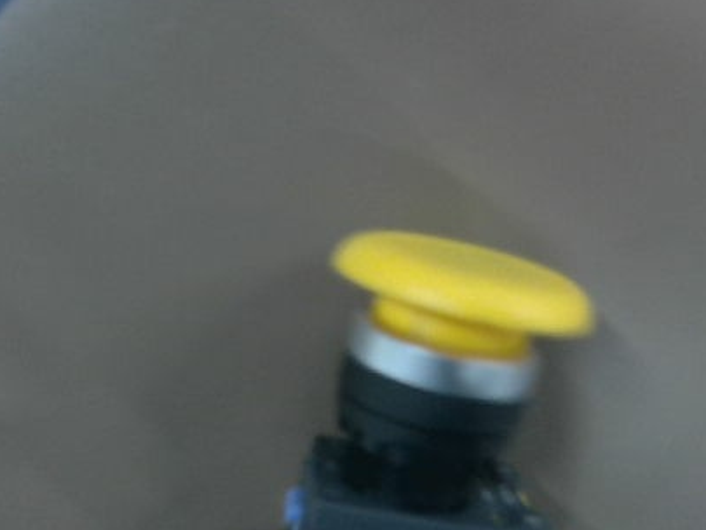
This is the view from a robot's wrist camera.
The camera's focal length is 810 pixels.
Can you tell how far the spot at <419, 77> is from the camera?
A: 106.2 centimetres
B: 27.8 centimetres
C: 54.3 centimetres
D: 14.2 centimetres
D: 14.2 centimetres

Quick one: depth of the spot at <197, 222>?
A: 31.0 centimetres
B: 14.2 centimetres
C: 6.5 centimetres
D: 68.0 centimetres
B: 14.2 centimetres

Distance from the spot at <197, 222> to the spot at <419, 77>?
A: 4.6 centimetres
B: 2.1 centimetres
C: 1.0 centimetres
A: 4.6 centimetres

Could you work out the distance between the spot at <117, 16> and the spot at <434, 471>?
A: 9.1 centimetres
B: 4.9 centimetres
C: 2.6 centimetres
A: 9.1 centimetres

I want to know how far the spot at <434, 471> is from the camera.
A: 5.8 centimetres
B: 2.7 centimetres
C: 12.5 centimetres
D: 26.9 centimetres
C: 12.5 centimetres

